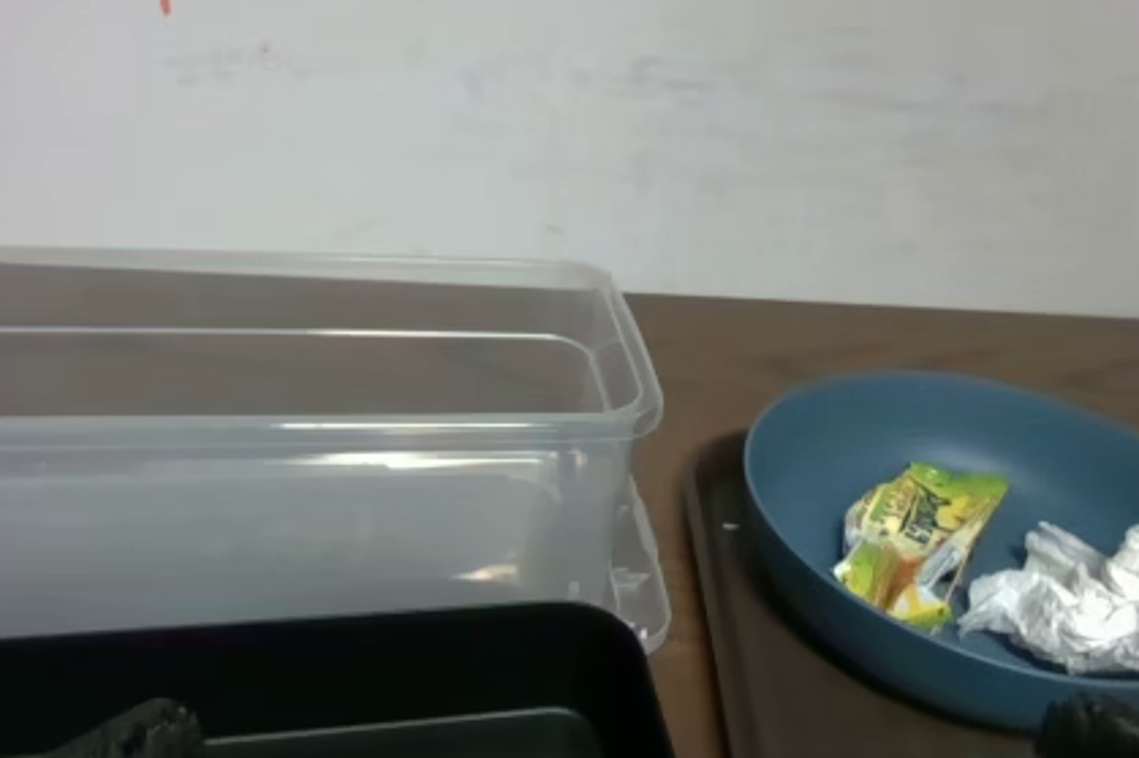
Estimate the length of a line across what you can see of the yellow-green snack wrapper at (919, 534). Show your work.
Actual size ≈ 5.0 cm
Opposite edges: (856, 507), (968, 555)
Size in the image = √((968 − 856)² + (555 − 507)²) = 122 px
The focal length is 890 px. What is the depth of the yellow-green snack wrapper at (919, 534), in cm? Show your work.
Distance = focal length × actual size / size in the image = 890 × 5.0 / 122 = 36.5 cm
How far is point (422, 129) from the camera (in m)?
0.539
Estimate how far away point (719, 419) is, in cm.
47.6
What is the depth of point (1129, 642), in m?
0.298
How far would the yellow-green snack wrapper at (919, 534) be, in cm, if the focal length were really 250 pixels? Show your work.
Distance = focal length × actual size / size in the image = 250 × 5.0 / 122 = 10.2 cm
